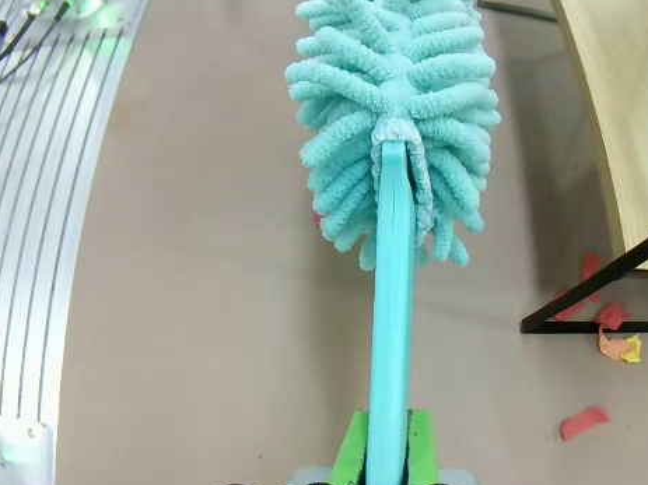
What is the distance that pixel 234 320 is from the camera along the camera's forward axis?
406mm

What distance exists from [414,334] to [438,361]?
29mm

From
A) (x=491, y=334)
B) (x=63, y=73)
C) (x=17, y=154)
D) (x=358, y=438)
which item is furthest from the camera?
(x=63, y=73)

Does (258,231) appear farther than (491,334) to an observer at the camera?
Yes

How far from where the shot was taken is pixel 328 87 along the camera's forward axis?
0.144 m

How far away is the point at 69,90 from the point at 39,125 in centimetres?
6.9

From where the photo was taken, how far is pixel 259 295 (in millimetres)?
414

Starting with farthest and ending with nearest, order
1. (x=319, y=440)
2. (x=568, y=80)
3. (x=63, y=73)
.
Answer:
(x=63, y=73) → (x=568, y=80) → (x=319, y=440)

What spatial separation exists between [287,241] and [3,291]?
0.400 metres

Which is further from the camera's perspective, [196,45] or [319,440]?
[196,45]

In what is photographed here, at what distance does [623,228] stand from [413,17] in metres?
0.200

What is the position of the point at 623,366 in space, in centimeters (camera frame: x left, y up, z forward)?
(-27.4, -10.9, 39.5)

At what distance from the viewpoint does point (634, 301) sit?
419 mm

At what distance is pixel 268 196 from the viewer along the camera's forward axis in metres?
0.448

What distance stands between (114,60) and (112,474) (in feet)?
1.928

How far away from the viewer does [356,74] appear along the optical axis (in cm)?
14.3

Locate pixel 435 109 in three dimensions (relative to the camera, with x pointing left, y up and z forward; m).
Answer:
(-0.031, 0.037, 0.135)

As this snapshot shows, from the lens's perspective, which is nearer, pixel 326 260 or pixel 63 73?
pixel 326 260

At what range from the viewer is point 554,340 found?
0.404 m

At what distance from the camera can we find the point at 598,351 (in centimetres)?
40.0

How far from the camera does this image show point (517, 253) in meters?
0.433

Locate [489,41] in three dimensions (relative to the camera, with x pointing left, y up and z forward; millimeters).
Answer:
(-185, 235, 529)

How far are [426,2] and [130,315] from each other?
35.1 cm
